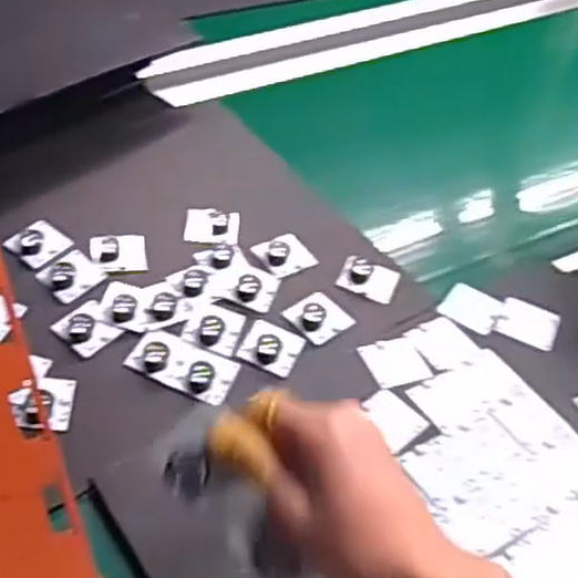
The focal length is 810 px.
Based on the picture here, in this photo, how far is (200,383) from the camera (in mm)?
659

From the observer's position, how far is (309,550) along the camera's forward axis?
0.414 metres

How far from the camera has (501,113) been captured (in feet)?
5.428

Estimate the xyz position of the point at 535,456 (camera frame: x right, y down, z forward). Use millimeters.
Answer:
(182, 125, 663)

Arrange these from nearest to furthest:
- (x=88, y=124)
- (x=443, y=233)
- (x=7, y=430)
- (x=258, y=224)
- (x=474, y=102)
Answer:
(x=7, y=430) < (x=258, y=224) < (x=88, y=124) < (x=443, y=233) < (x=474, y=102)

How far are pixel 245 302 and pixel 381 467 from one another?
34.1 centimetres

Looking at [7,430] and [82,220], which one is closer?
[7,430]

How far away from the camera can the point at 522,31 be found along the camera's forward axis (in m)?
1.550

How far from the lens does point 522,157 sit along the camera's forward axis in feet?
5.542

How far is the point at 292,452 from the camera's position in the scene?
1.337ft

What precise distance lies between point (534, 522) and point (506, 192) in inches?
46.35

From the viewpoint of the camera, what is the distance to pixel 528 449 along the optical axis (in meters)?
0.668

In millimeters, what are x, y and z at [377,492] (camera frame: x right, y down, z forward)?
(39, 95, 403)

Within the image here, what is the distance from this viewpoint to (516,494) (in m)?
0.639

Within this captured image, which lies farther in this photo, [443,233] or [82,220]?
[443,233]

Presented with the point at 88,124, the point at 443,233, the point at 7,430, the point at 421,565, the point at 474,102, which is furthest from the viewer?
the point at 474,102

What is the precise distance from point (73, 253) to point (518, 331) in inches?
15.75

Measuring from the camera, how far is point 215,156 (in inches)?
34.11

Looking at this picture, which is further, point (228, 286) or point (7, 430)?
point (228, 286)

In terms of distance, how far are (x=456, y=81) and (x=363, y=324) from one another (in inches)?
41.17

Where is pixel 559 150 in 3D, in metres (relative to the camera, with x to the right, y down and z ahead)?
(0.512, -0.272, 1.639)

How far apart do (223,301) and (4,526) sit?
308 millimetres

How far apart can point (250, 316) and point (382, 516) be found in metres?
0.342
